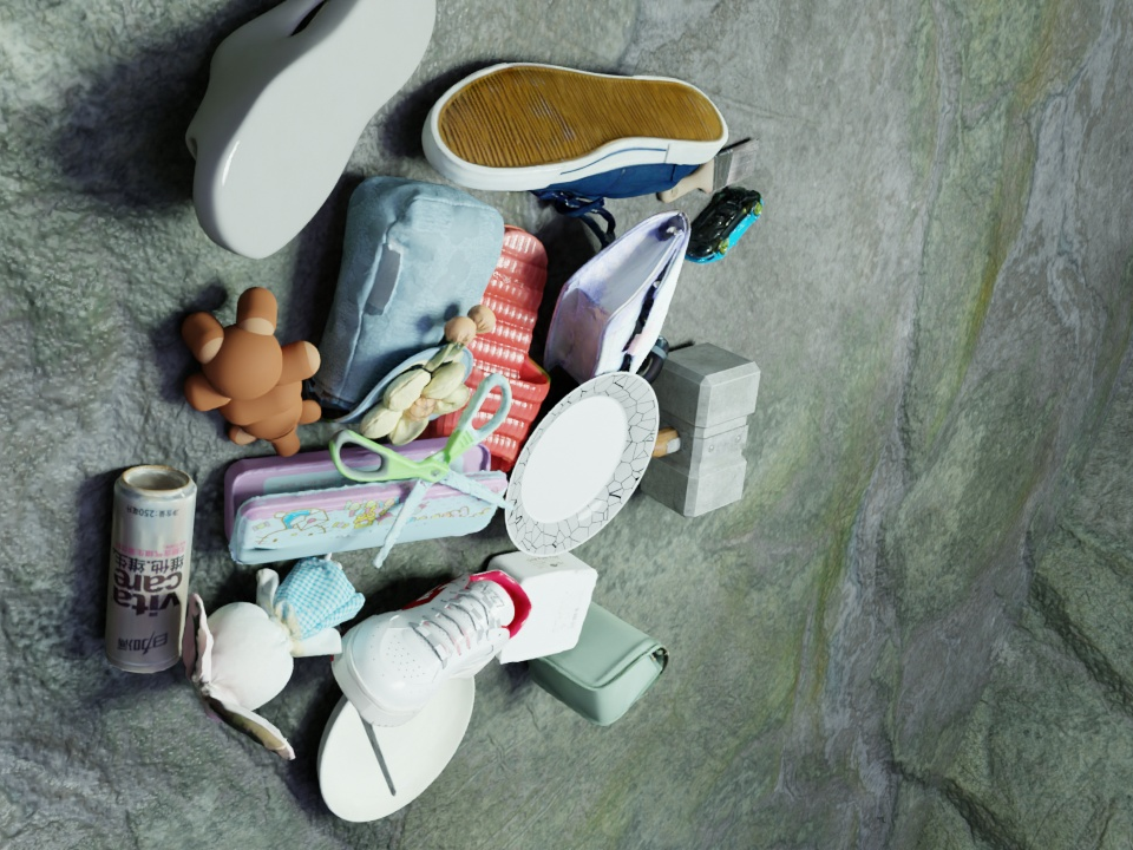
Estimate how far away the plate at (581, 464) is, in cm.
98.2
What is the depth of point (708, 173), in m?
1.059
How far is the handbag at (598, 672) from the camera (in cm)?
112.0
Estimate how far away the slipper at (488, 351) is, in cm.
89.6
